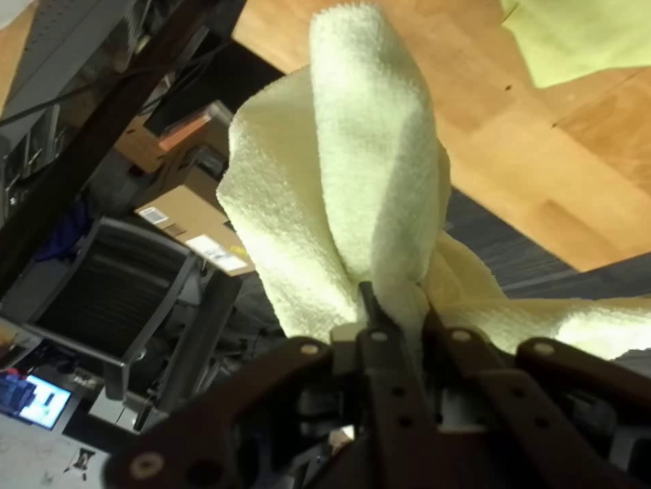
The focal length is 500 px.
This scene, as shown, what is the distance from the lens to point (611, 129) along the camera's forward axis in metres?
0.501

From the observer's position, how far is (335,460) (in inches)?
3.51

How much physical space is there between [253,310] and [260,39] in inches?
130.80

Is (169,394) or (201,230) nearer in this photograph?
(201,230)

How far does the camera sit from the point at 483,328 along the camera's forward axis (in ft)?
0.517

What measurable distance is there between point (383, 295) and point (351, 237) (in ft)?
0.091

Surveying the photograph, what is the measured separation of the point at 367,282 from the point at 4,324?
9.918ft

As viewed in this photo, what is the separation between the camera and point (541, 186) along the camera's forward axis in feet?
1.935

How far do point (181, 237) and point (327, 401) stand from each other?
49.89 inches

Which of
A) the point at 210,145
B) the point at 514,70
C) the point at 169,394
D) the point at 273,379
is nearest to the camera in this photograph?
the point at 273,379

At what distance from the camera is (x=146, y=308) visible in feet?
6.865

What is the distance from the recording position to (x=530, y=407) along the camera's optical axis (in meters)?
0.095

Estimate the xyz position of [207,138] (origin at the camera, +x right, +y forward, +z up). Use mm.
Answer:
(-281, 1173, 253)

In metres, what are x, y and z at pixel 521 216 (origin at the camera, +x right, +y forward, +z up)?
(0.247, 0.644, 0.036)

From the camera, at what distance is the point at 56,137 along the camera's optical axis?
1.292 meters

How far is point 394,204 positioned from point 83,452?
201.56 inches

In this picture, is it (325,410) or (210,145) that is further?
(210,145)

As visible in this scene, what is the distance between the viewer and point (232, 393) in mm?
103

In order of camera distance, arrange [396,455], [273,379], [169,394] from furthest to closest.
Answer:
[169,394], [273,379], [396,455]

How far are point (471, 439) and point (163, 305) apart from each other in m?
2.158

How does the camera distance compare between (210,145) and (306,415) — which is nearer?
(306,415)

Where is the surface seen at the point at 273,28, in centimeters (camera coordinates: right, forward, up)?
(-5.5, 52.3, 22.7)

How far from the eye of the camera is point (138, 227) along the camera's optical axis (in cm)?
217.9
